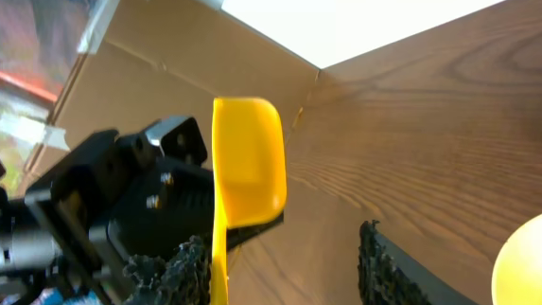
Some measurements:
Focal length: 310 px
The point at (479, 70) closer than the point at (339, 44)? (Y/N)
=> Y
How far apart, point to point, are the point at (130, 278) and the point at (131, 210), in inches?
=> 1.4 inches
So how far away from us is the point at (29, 264) in this picture, in inches?
=> 6.3 inches
Which is closer to where the photo was taken from, the point at (174, 238) or the point at (48, 143)?
=> the point at (174, 238)
Give the depth of the point at (130, 278) relative to the camera. Give it in inches.
=> 5.9 inches
